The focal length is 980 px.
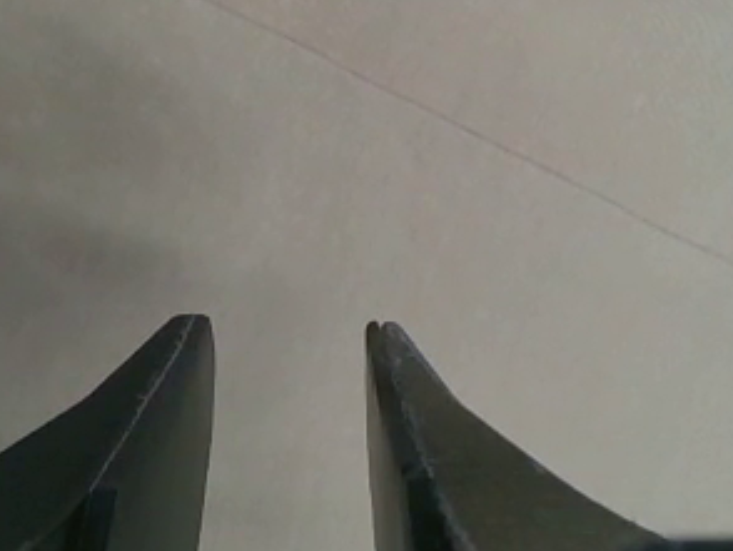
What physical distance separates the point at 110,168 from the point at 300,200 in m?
0.042

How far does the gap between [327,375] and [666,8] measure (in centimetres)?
12.8

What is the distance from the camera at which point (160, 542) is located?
104 mm

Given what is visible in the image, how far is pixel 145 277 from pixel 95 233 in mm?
14

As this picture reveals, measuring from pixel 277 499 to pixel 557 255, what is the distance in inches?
3.61

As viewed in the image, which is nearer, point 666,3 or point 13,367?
point 13,367

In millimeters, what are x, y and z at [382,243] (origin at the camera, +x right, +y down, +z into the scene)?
(3, -8, 217)

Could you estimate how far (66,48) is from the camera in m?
0.166

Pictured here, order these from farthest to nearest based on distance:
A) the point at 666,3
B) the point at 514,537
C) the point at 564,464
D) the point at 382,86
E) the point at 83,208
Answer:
the point at 564,464, the point at 666,3, the point at 382,86, the point at 83,208, the point at 514,537

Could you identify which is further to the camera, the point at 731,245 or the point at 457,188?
the point at 731,245

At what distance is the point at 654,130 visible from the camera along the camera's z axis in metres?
0.257

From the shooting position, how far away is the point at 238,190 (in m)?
0.193

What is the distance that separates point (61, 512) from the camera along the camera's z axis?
79 mm

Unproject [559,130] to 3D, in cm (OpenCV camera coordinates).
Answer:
(4.7, -3.6, 23.8)

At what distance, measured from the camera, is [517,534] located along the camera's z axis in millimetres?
75

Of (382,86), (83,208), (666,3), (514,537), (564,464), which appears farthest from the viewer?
(564,464)

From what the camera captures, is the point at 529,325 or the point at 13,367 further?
the point at 529,325

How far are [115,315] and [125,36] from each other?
0.173ft

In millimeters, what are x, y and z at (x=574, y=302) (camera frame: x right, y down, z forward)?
(54, 7, 257)

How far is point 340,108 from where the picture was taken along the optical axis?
201 millimetres

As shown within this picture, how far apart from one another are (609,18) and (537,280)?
0.221ft

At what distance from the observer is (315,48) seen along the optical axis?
19.4cm

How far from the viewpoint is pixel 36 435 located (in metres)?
0.098
